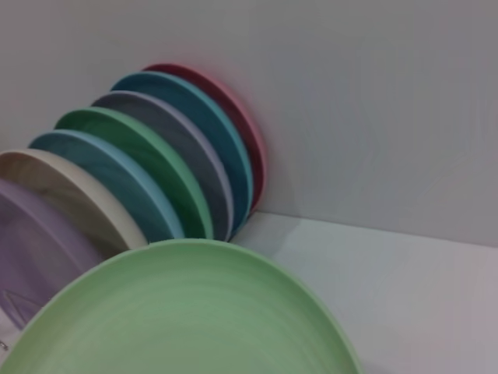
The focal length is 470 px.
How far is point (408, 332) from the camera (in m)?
0.407
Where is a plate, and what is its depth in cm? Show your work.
Pixel: (121, 175)
Opposite edges: (53, 130), (183, 233)
Size in pixels = √((183 − 53)² + (233 − 130)²) = 166 px
Real size ≈ 13.7 cm
Distance from the camera = focal length × real size / size in pixels = 470 × 13.7 / 166 = 38.8 cm
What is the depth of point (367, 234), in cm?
49.9
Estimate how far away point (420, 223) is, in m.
0.470
